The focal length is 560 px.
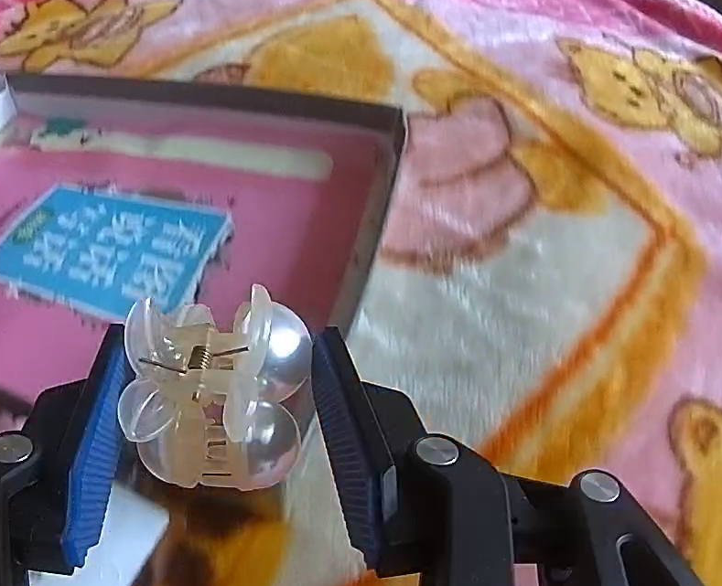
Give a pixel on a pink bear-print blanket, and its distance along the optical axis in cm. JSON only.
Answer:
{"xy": [641, 261], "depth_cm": 28.4}

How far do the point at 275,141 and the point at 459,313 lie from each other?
0.160 m

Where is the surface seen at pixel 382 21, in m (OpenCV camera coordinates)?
(0.030, -0.249, 0.483)

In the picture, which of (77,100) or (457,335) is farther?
(77,100)

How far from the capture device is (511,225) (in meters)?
0.303

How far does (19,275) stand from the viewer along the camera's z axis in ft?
0.833

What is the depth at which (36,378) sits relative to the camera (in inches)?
8.65

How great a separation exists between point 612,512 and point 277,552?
5.82 inches

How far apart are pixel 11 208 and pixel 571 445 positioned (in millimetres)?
326

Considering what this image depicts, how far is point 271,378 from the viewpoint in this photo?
116 mm

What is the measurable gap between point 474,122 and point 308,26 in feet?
0.663

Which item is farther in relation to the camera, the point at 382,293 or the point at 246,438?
the point at 382,293

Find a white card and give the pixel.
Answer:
(91, 573)

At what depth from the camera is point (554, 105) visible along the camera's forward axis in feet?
1.266

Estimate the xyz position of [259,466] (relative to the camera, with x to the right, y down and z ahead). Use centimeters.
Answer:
(-2.0, 3.8, 11.6)

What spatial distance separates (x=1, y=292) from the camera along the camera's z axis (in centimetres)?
24.7

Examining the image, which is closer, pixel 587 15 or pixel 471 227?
pixel 471 227

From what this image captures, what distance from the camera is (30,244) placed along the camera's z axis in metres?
0.268

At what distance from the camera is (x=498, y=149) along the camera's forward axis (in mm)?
352
